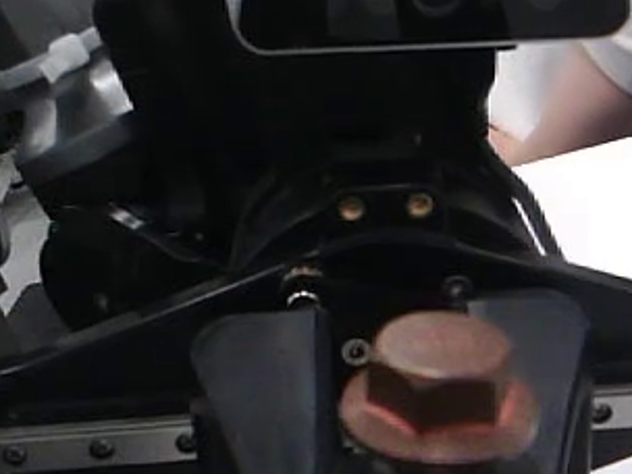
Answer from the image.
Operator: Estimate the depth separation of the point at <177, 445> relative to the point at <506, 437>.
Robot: 3.3 inches
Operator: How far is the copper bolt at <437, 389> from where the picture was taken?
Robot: 3.4 inches
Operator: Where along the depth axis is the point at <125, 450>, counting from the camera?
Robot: 7.0 inches
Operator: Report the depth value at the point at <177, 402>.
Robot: 6.8 inches
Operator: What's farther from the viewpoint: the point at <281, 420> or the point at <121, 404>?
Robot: the point at <121, 404>
